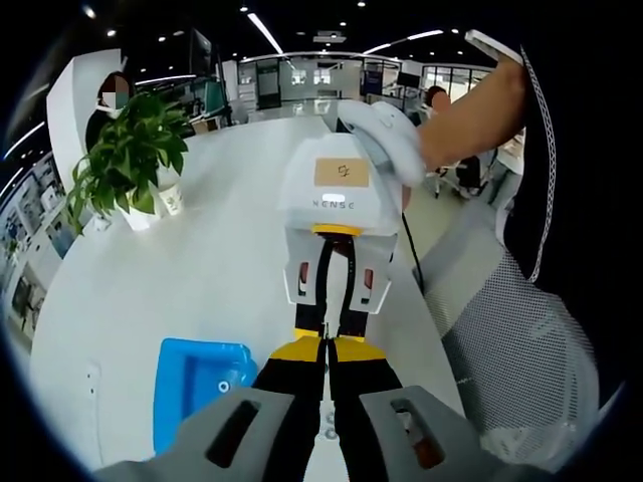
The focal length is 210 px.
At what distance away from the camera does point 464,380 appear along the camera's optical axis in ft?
0.667

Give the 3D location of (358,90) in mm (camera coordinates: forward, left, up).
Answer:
(4590, -886, 4072)

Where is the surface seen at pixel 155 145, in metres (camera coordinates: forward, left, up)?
(0.303, 0.357, 0.205)

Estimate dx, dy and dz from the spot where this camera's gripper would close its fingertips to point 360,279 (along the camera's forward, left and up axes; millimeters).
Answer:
(42, -23, 30)

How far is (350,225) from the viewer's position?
10.5 cm

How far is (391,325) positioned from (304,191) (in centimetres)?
23.6

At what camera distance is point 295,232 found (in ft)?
0.545

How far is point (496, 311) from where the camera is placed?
0.640ft

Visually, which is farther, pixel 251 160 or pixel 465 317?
pixel 251 160

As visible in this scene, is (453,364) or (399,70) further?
(399,70)

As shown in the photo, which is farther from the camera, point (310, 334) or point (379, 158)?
point (310, 334)

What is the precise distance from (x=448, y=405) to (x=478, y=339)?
0.096 meters

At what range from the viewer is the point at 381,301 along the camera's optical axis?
156mm

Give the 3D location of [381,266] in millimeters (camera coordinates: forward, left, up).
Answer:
(156, -42, -18)

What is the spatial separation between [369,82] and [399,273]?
582.1cm

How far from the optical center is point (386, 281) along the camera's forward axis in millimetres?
156

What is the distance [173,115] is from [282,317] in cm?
51.1

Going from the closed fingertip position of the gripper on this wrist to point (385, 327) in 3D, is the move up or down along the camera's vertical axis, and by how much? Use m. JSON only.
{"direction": "down", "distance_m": 0.057}

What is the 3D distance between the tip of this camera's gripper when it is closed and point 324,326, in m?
0.050

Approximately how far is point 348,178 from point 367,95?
5.563 meters

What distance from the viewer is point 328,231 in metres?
0.110

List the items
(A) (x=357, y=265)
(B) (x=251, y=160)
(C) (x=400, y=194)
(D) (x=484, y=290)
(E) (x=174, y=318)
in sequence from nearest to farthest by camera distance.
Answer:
(C) (x=400, y=194) < (A) (x=357, y=265) < (D) (x=484, y=290) < (E) (x=174, y=318) < (B) (x=251, y=160)

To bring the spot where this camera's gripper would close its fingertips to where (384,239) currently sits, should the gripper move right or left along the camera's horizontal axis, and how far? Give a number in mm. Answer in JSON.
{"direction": "right", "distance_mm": 41}

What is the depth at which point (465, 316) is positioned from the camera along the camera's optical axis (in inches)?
9.36

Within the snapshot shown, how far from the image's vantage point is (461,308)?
24.7 cm

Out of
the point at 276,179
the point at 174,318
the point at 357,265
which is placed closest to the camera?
the point at 357,265

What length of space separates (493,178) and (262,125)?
77.39 inches
